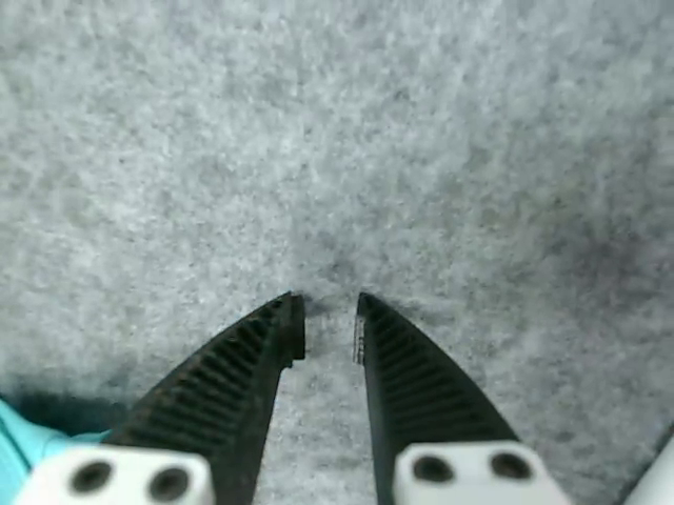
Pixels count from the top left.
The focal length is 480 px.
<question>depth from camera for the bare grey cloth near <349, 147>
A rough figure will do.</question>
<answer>Maybe 10 cm.</answer>
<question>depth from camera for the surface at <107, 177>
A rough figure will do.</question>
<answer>Maybe 11 cm.</answer>
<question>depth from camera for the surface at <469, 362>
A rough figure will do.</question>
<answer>Maybe 13 cm.</answer>
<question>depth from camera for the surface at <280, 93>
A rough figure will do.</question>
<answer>Maybe 10 cm.</answer>
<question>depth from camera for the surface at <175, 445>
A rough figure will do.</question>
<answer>Maybe 8 cm.</answer>
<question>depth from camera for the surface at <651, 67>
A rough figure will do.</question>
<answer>Maybe 9 cm.</answer>
